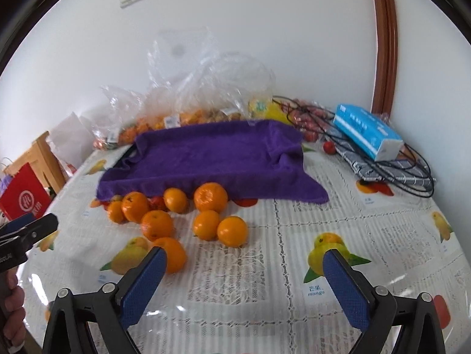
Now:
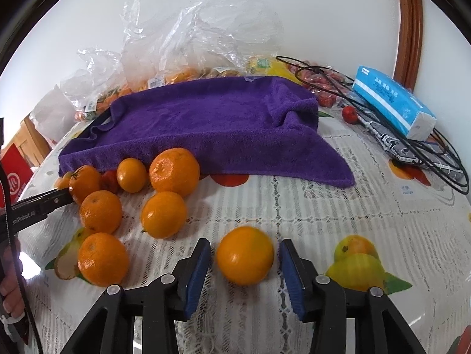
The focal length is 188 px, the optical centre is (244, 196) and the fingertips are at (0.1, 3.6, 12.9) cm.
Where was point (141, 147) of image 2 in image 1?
[182, 180]
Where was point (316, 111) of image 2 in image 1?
[301, 152]
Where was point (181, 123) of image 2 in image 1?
[203, 161]
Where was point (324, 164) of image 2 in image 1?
[306, 189]
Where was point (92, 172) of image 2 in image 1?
[143, 197]
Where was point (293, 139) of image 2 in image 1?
[285, 175]
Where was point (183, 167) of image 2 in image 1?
[219, 195]
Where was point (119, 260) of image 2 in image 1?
[181, 253]
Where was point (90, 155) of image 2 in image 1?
[136, 183]
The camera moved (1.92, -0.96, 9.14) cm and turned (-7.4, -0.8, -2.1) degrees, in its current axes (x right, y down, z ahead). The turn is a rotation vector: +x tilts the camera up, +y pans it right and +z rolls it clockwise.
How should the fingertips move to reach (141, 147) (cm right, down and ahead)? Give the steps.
In image 1: (182, 180)
Lens distortion: too large to triangulate
Estimated depth ~ 16.0 cm
Right of the camera ~ -10.2 cm
Down from the camera ~ -4.8 cm
Offset = (right, down, depth) - fingertips = (-10.2, -4.8, 16.0) - (0.1, 3.6, 12.9) = (-10.3, -8.4, 3.1) cm
If I closed now, would that point be between the fingertips? no
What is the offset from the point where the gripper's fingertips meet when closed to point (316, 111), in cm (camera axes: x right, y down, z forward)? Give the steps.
In image 1: (301, 152)
Lens distortion: too large to triangulate
Estimated depth ~ 17.5 cm
Right of the camera ~ 7.6 cm
Down from the camera ~ -8.9 cm
Offset = (right, down, depth) - fingertips = (7.6, -8.9, 17.5) - (0.1, 3.6, 12.9) = (7.5, -12.5, 4.6) cm
If I closed now, would that point be between the fingertips? no
